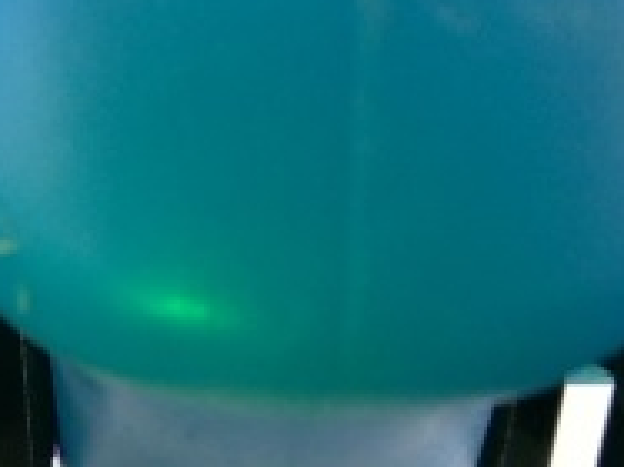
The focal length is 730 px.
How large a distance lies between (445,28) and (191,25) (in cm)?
1.6

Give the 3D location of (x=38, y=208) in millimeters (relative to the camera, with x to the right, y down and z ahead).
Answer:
(-19, -2, 48)

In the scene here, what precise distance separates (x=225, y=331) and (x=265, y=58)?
0.064ft

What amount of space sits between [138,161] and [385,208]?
0.02m

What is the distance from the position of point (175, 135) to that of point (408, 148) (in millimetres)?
15

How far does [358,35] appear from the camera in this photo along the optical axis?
4.5cm

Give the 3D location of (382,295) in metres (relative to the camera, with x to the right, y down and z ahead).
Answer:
(0.005, 0.004, 0.053)

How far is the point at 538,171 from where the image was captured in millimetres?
52

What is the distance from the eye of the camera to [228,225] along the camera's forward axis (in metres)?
0.05

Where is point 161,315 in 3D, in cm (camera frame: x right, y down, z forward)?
(-1.1, 0.6, 5.1)

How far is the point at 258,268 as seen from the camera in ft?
0.16

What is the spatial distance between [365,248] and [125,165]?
1.7 centimetres

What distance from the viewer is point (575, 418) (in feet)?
0.83

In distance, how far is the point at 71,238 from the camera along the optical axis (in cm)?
4.9

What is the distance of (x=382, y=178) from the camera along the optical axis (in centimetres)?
4.9

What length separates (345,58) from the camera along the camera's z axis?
45mm

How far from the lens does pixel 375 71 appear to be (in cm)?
4.6
